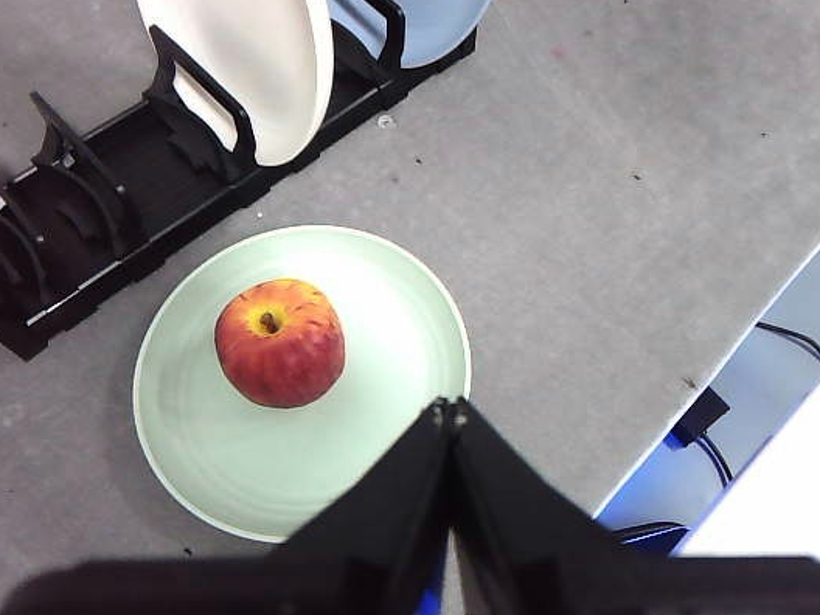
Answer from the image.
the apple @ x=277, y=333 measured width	0.07 m.
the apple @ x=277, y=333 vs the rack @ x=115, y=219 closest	The apple.
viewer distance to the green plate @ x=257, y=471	0.42 m.
